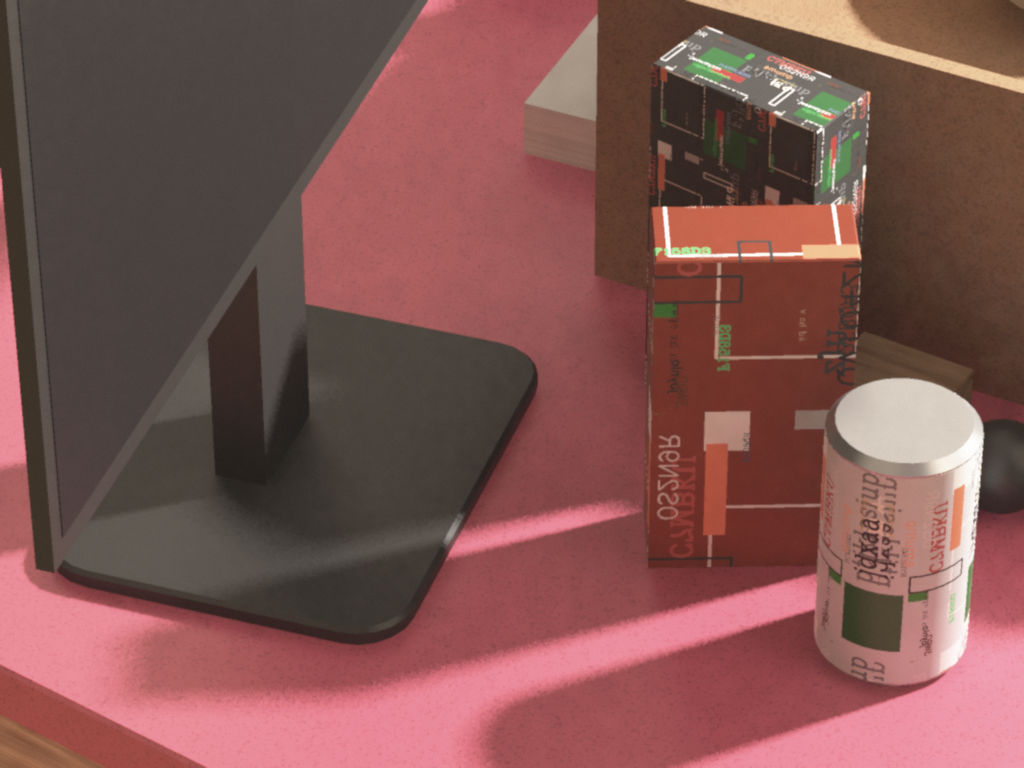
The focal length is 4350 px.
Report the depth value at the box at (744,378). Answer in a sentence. Looking through the camera, the box at (744,378) is about 1.87 meters away.
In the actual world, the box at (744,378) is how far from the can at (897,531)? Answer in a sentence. The 3D distance between the box at (744,378) and the can at (897,531) comes to 0.10 meters.
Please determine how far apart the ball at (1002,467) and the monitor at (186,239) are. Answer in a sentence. The straight-line distance between the ball at (1002,467) and the monitor at (186,239) is 0.40 meters.
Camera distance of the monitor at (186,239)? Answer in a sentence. The range from the camera to the monitor at (186,239) is 1.76 meters.
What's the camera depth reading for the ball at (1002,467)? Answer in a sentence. The distance between the lens and the ball at (1002,467) is 1.93 meters.
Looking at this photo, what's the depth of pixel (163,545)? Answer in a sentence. Pixel (163,545) has a depth from the camera of 1.93 meters.
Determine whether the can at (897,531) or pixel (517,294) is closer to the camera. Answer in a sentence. In the comparison between the can at (897,531) and pixel (517,294), the closer to the camera is the can at (897,531).
